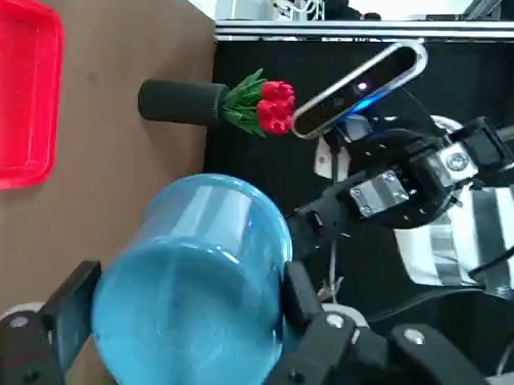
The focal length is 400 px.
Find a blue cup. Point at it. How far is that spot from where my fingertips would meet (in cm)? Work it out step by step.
Where the fingertips would meet: at (193, 273), depth ≈ 15.6 cm
Blue cup: at (186, 305), depth ≈ 12.5 cm
Ahead = object depth - fingertip depth = 12.5 - 15.6 = -3.1 cm
Right of the fingertips ≈ -0.1 cm
Down from the fingertips ≈ 0.0 cm
Straight-line distance = sqrt(ahead^2 + right^2 + down^2) = sqrt((-3.1)^2 + (-0.1)^2 + 0.0^2) = 3.1 cm
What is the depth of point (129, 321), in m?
0.13
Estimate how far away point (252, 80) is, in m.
0.84
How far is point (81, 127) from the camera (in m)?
0.73
